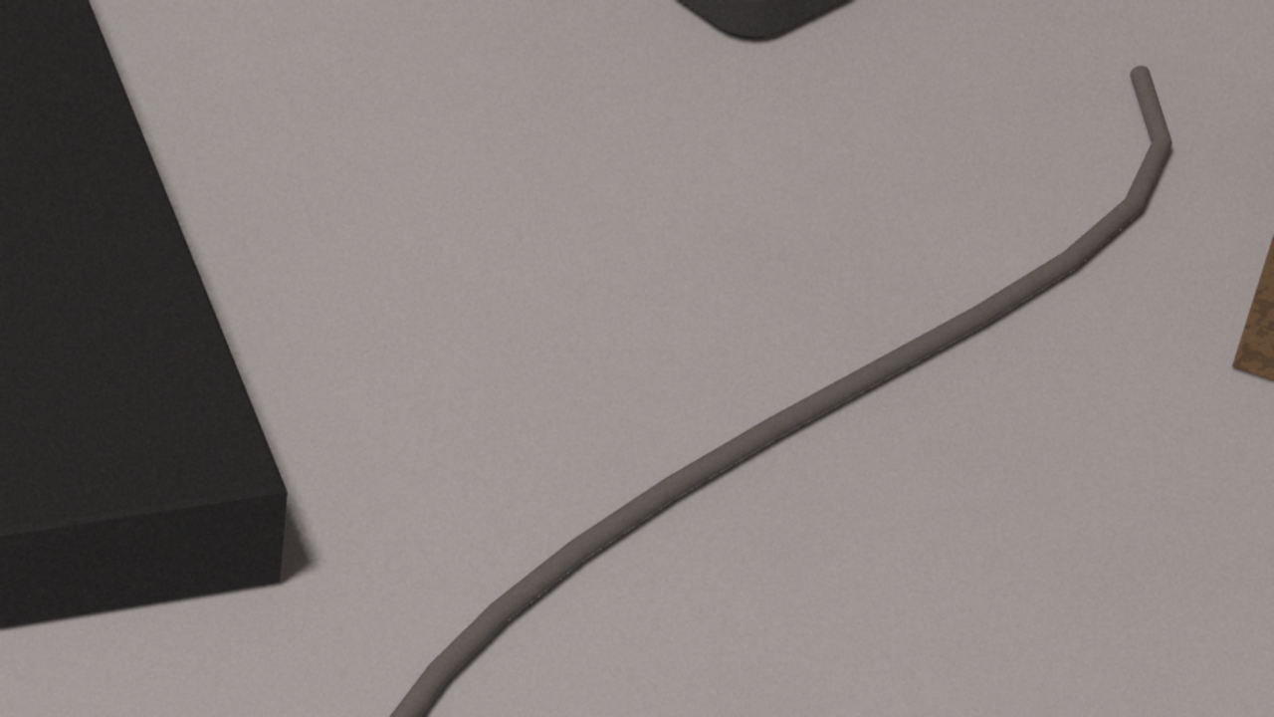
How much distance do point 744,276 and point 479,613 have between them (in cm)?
9.7

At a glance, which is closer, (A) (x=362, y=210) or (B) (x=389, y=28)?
(A) (x=362, y=210)

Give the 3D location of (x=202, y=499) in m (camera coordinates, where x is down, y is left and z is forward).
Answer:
(0.021, 0.064, 0.525)

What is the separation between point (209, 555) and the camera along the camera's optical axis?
532 mm

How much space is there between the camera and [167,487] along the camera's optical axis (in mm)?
525

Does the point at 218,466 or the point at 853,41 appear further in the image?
the point at 853,41

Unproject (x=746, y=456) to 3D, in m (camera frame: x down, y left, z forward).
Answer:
(0.016, -0.018, 0.576)

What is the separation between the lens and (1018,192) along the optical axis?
2.097 ft

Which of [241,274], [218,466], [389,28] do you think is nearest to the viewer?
[218,466]

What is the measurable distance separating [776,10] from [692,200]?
52 mm

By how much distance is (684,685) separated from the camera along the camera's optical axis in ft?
1.762

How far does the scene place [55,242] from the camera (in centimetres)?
56.4

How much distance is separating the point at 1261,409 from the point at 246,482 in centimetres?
18.0

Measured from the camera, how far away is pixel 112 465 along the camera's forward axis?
0.527 m

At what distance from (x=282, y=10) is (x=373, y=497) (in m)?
0.129

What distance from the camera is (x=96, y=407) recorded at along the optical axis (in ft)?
1.760

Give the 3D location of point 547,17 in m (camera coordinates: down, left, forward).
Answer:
(-0.063, 0.017, 0.661)

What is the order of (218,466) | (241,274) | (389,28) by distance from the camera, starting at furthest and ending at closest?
(389,28) → (241,274) → (218,466)

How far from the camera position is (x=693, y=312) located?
60.3 cm

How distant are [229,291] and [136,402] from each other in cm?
5.7

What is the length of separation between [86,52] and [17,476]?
0.104 metres

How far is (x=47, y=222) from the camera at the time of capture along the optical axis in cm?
56.7

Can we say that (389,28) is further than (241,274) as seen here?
Yes
